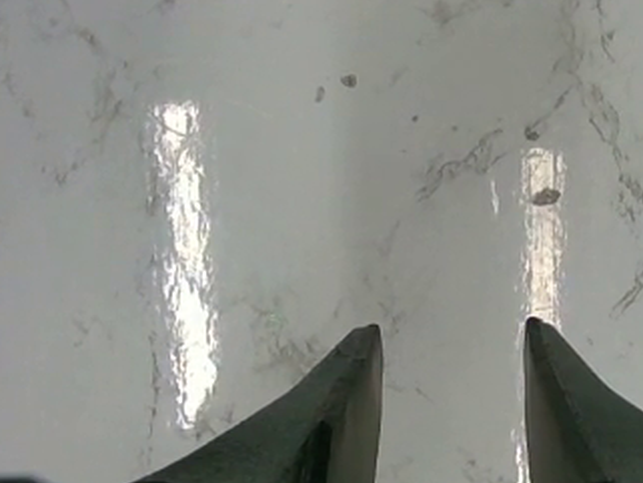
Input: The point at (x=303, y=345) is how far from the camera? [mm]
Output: 301 mm
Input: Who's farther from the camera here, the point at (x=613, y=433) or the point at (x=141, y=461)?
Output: The point at (x=141, y=461)
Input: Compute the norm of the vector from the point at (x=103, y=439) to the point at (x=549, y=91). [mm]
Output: 211 mm
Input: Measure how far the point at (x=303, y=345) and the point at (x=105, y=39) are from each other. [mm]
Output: 128 mm
